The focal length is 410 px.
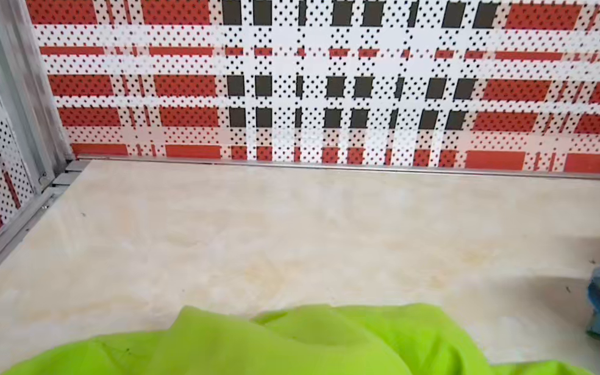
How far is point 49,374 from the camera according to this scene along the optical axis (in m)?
0.195

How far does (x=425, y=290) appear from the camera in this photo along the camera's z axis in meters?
0.301

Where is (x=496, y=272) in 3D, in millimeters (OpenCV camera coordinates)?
(151, 64, 322)

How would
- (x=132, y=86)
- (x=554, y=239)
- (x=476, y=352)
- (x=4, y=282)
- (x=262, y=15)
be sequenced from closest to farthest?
1. (x=476, y=352)
2. (x=4, y=282)
3. (x=554, y=239)
4. (x=262, y=15)
5. (x=132, y=86)

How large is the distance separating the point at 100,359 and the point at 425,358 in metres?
0.168

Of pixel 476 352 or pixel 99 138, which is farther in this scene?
pixel 99 138

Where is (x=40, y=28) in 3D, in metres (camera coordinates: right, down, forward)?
(-0.270, -0.151, 0.435)

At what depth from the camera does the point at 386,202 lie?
401mm

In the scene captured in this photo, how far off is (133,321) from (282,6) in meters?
0.318

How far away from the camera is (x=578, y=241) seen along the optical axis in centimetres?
36.1

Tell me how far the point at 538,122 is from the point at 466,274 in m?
0.264

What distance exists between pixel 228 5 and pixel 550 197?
1.191 feet

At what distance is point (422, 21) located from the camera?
1.465 ft

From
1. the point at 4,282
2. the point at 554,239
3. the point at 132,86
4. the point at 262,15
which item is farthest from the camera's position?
the point at 132,86

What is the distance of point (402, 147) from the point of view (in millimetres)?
510

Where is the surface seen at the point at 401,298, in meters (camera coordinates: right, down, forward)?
(0.073, 0.076, 0.293)

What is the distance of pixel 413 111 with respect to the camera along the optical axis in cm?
49.3

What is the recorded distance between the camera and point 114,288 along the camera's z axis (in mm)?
288

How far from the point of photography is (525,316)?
28.3 cm

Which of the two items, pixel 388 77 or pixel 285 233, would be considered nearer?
pixel 285 233

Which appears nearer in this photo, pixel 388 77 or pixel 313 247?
pixel 313 247

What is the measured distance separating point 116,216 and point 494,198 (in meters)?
0.361

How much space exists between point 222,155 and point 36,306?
0.915ft
